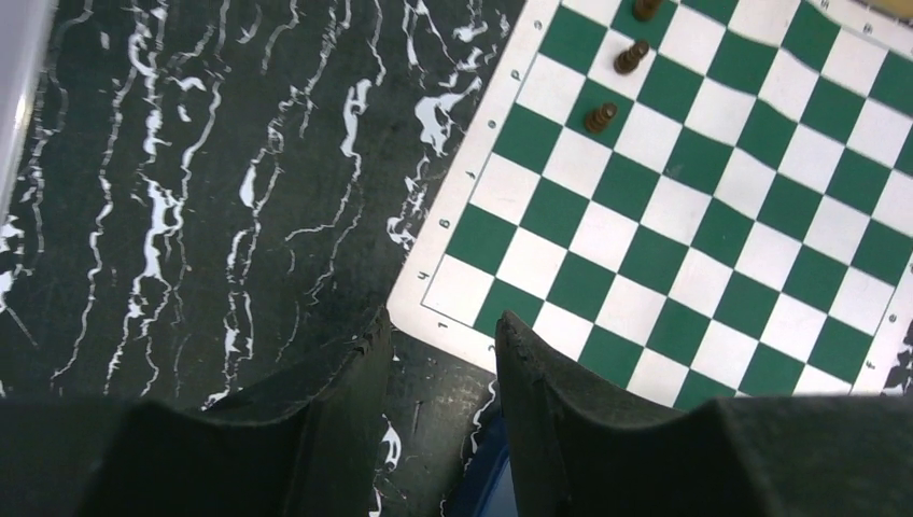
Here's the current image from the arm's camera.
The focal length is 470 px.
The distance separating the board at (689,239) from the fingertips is 23.5 centimetres.
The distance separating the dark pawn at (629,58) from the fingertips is 23.8 centimetres.
